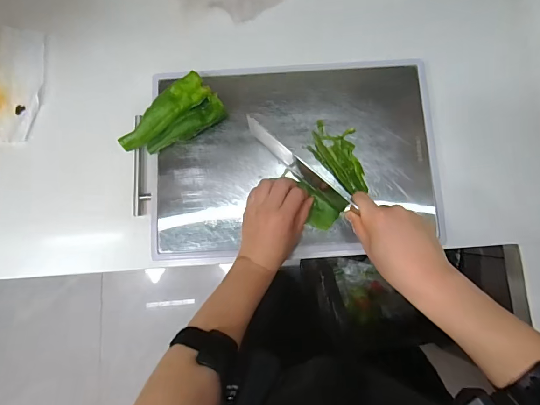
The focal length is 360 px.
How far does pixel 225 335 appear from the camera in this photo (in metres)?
0.384

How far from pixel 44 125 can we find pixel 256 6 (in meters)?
0.379

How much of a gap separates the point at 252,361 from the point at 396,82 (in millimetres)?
419

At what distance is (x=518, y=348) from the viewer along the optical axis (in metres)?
0.301

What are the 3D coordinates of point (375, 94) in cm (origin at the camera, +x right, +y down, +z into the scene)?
(15.9, -16.3, 52.2)

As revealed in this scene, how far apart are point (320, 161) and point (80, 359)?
49.56 inches

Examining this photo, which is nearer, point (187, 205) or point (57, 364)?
point (187, 205)

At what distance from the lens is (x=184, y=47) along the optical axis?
58.0cm

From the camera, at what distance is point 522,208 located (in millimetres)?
518

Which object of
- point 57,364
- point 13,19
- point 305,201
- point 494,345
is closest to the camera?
point 494,345

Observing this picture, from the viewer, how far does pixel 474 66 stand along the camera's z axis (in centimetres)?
53.1

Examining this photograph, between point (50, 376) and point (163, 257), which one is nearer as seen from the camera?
point (163, 257)

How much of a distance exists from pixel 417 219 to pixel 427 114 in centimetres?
22.5

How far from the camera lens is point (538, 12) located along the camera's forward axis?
19.97 inches

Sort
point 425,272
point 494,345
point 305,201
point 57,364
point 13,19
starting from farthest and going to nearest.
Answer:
1. point 57,364
2. point 13,19
3. point 305,201
4. point 425,272
5. point 494,345

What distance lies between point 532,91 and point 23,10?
0.800 m

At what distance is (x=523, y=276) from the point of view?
0.512 m

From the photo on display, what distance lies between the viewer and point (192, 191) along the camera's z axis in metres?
0.523

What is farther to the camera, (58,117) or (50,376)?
(50,376)

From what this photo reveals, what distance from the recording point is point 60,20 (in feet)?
1.826

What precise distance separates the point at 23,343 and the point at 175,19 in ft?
4.442

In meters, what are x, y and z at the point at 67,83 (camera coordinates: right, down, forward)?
(-0.318, -0.190, 0.559)

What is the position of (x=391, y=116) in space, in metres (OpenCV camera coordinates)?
(0.180, -0.128, 0.514)
